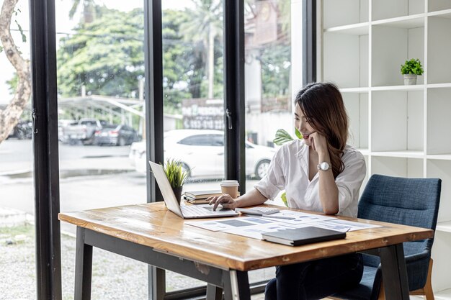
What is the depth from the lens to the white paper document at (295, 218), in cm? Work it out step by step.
Edge pixels: (263, 215), (335, 218)
Physical size across the view ≈ 28.4 cm
Size in the image = √((335 - 263)² + (218 - 215)²) = 72 px
Focal length ≈ 610 px
Distance = focal length · physical size / size in the image = 610 · 28.4 / 72 = 240.6 cm
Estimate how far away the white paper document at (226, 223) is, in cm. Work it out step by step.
Edge pixels: (185, 223), (253, 219)
Physical size across the view ≈ 25.4 cm
Size in the image = √((253 - 185)² + (223 - 219)²) = 68 px
Distance = focal length · physical size / size in the image = 610 · 25.4 / 68 = 227.9 cm
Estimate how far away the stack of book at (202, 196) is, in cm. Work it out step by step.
Edge pixels: (182, 195), (221, 194)
Physical size across the view ≈ 18.5 cm
Size in the image = √((221 - 182)² + (195 - 194)²) = 39 px
Distance = focal length · physical size / size in the image = 610 · 18.5 / 39 = 289.4 cm
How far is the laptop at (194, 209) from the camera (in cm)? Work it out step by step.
Edge pixels: (149, 161), (237, 215)
Physical size across the view ≈ 42.9 cm
Size in the image = √((237 - 149)² + (215 - 161)²) = 103 px
Distance = focal length · physical size / size in the image = 610 · 42.9 / 103 = 254.1 cm
